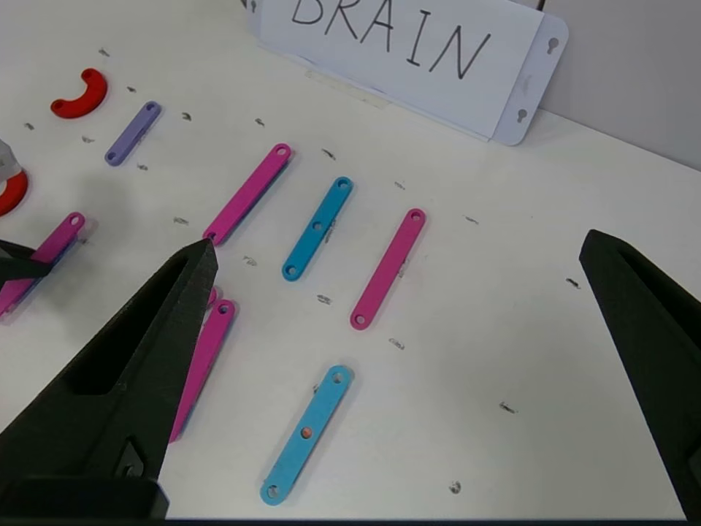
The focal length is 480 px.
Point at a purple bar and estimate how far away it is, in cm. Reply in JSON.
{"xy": [132, 133], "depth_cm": 51.5}
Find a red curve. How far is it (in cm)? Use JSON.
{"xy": [93, 96], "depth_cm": 54.1}
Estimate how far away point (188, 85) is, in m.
0.543
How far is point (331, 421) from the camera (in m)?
0.393
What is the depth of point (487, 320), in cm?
41.5
